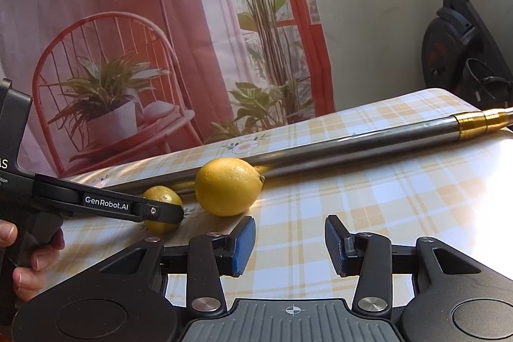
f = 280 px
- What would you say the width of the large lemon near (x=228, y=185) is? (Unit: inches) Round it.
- 2in.
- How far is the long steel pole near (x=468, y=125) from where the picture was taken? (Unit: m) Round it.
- 0.26m.
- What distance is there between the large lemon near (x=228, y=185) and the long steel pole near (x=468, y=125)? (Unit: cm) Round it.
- 26cm.
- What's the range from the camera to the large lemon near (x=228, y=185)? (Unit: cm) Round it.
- 24cm.
